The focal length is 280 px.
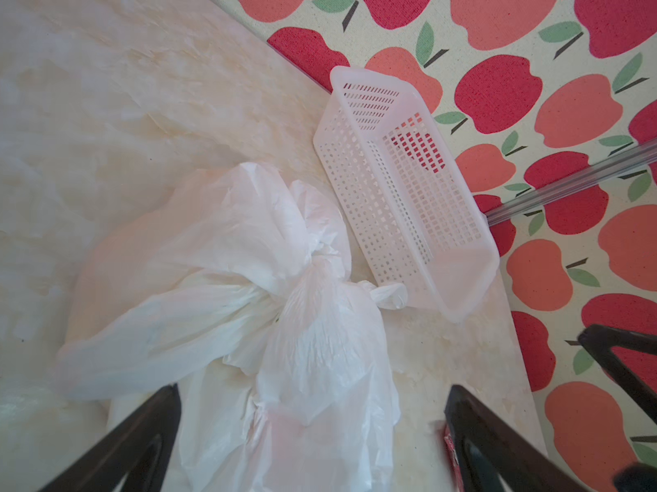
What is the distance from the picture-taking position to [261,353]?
17.9cm

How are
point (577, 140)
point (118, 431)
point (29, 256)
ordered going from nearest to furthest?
1. point (118, 431)
2. point (29, 256)
3. point (577, 140)

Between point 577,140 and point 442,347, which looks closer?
point 442,347

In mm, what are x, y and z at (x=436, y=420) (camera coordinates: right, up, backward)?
(160, -244, -428)

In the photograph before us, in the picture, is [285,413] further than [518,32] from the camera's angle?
No

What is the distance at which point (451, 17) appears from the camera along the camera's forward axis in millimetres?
473

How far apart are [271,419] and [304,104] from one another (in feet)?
1.44

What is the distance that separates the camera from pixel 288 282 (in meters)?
0.18

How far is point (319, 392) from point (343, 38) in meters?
0.54

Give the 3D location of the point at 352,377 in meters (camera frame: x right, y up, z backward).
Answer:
(0.015, -0.078, -0.177)

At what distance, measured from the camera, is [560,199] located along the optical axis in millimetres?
793

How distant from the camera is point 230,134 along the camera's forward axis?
35.2 centimetres

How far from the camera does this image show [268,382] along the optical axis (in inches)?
6.91

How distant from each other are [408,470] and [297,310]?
324mm

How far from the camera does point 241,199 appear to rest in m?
0.18

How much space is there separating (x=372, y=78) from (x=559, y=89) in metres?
0.43

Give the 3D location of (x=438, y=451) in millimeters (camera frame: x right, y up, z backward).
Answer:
(156, -274, -410)

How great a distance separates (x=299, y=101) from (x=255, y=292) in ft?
1.27

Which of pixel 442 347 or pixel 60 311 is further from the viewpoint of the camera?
pixel 442 347

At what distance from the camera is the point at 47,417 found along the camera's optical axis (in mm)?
178

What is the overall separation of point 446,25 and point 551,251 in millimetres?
609

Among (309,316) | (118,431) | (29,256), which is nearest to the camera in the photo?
(118,431)

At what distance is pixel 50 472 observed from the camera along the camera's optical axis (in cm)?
17.2
